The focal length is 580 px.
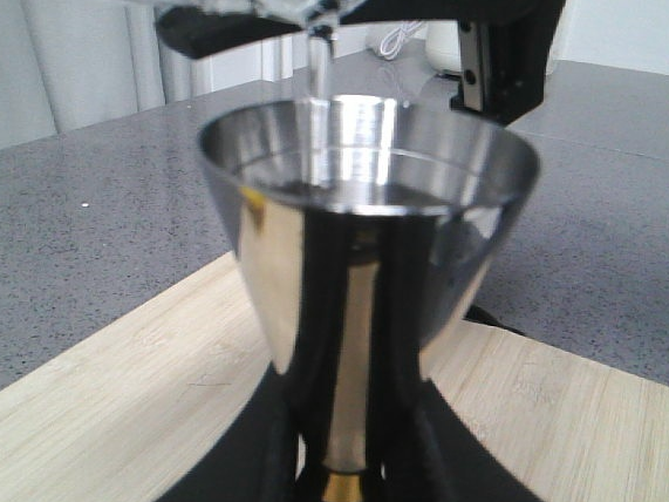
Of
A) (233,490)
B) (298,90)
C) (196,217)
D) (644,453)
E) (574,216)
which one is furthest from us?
(298,90)

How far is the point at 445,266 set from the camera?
0.219 ft

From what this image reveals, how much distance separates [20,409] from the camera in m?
0.259

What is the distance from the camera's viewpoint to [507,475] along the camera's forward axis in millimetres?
72

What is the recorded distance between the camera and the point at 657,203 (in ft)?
1.798

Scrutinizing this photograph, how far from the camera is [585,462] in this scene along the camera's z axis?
249mm

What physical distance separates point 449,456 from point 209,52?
80 millimetres

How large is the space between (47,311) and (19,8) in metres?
0.347

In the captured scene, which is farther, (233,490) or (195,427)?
(195,427)

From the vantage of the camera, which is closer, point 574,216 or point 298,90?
point 574,216

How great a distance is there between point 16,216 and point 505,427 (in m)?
0.383

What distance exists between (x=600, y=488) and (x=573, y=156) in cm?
49.3

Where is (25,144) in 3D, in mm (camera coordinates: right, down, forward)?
(-304, -105, 579)

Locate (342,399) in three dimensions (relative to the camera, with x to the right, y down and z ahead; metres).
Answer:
(0.001, 0.020, 0.080)

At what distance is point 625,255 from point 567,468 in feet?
0.855

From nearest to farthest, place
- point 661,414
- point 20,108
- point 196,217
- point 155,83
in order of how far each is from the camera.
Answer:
point 661,414, point 196,217, point 20,108, point 155,83

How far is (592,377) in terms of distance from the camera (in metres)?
0.296

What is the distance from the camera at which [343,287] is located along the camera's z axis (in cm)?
6.7

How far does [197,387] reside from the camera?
10.90 inches

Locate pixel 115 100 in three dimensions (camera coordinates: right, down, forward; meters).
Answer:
(-0.250, -0.172, 0.666)

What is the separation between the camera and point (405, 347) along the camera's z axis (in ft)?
0.245

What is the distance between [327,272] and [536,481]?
0.699 ft

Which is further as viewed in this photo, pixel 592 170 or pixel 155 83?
pixel 155 83
